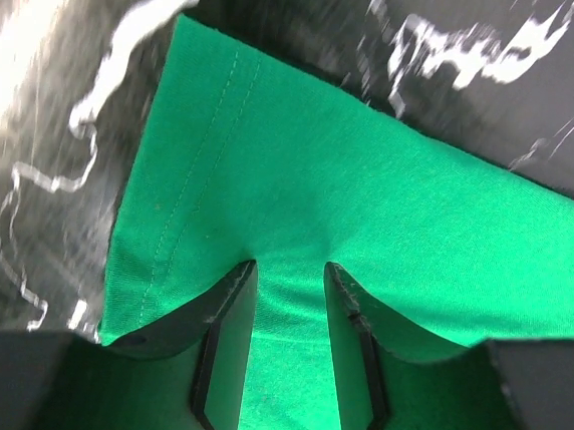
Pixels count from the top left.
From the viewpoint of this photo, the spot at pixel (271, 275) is 15.7 cm away.
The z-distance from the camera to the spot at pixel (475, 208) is 16.4 cm.
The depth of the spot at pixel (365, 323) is 8.7 cm.
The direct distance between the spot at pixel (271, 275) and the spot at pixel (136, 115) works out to 7.8 cm.
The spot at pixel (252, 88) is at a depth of 11.9 cm.
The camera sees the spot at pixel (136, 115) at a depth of 11.2 cm.
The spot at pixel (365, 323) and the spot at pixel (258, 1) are 8.7 cm apart.
